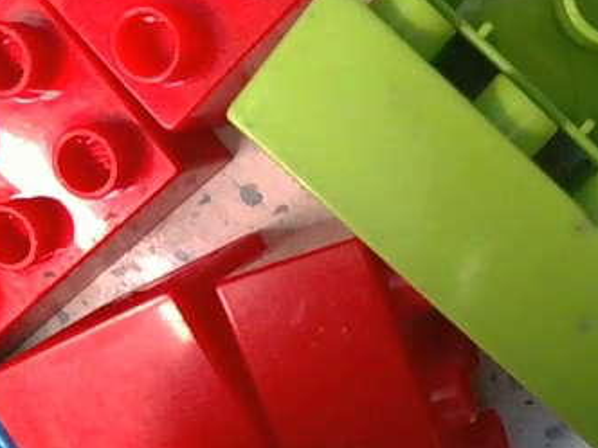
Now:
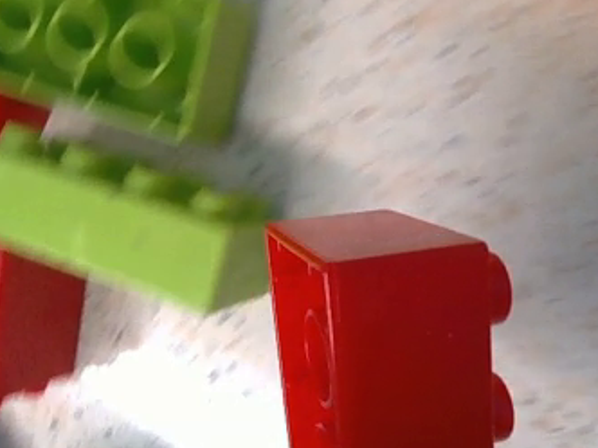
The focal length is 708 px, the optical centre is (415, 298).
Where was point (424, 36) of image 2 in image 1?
out of view
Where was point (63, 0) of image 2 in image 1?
out of view
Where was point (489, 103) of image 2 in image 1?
out of view
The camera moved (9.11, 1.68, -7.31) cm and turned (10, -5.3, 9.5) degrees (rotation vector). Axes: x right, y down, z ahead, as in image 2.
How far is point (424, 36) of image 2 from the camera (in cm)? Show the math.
Same point in image 1: out of view, so can't triangulate
Estimated depth: about 16.1 cm
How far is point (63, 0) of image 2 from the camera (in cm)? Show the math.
Same point in image 1: out of view, so can't triangulate
Estimated depth: about 15.6 cm
